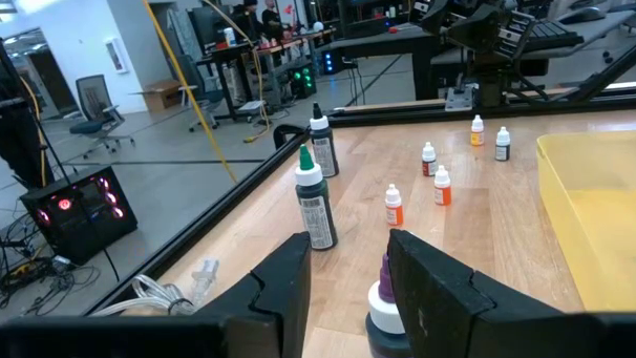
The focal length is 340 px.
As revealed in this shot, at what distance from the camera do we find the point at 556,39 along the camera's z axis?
814 millimetres

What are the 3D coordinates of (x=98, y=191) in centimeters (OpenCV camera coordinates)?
(-140.2, 8.0, 213.4)

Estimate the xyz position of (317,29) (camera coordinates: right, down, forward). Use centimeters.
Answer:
(-0.8, -173.8, 395.1)

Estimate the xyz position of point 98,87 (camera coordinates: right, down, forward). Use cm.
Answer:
(-297.5, -123.5, 452.7)

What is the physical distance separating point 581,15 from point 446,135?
1.109 meters

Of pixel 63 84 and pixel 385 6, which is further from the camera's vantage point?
pixel 63 84

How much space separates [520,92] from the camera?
2.152 feet

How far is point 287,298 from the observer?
0.065 metres

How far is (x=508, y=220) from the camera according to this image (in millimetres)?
371

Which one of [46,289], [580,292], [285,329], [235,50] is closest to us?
[285,329]

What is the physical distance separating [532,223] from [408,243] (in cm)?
34.0

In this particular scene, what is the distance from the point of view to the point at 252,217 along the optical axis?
48.0 cm

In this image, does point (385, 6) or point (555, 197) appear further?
point (385, 6)

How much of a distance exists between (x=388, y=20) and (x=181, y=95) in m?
4.922

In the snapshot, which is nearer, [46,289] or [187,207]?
[46,289]

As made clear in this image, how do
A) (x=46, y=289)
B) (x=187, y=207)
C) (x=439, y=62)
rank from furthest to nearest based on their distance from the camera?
(x=187, y=207) → (x=46, y=289) → (x=439, y=62)

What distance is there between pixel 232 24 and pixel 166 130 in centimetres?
195.4

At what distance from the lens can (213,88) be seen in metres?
4.480

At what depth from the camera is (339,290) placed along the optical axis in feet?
1.073

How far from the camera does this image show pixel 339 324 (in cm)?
29.0

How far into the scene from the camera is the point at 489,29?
472mm

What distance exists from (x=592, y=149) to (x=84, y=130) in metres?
5.196

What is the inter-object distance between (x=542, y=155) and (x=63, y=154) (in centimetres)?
509.9
